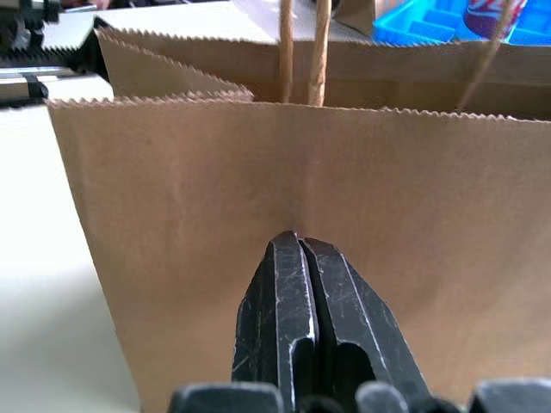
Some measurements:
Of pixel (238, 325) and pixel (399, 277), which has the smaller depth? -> pixel (238, 325)
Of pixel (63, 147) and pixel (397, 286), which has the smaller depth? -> pixel (63, 147)
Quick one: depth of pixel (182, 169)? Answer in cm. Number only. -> 9.0
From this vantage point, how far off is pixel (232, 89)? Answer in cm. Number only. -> 9.4
